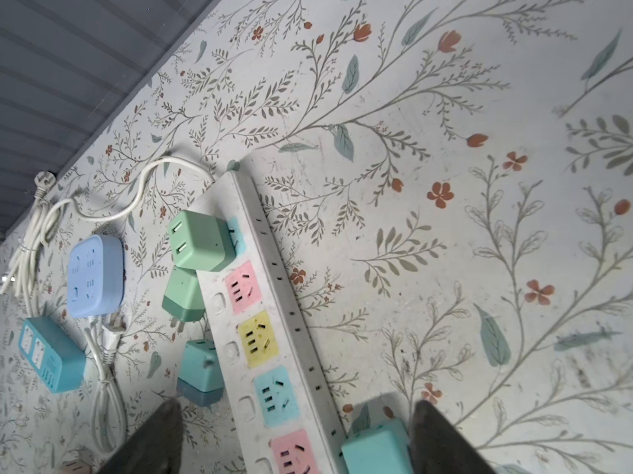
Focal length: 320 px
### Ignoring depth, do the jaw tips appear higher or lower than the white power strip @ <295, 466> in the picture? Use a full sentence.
The jaw tips are higher in the picture.

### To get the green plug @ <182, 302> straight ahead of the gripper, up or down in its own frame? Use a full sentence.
For pointing at the green plug @ <182, 302>, the required vertical shift in the tool frame is down.

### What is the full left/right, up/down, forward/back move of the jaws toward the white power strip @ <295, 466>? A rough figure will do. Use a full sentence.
The arm brings its fingertips to the white power strip @ <295, 466> by translating the gripper 0 centimeters right, 15 centimeters down and 7 centimeters forward.

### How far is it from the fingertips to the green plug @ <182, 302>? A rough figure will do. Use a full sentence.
The green plug @ <182, 302> lies roughly 25 centimeters from the fingertips.

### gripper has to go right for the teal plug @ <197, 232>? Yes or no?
no

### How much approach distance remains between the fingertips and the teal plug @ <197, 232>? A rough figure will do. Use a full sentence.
The axial distance from the jaws to the teal plug @ <197, 232> is 17 centimeters.

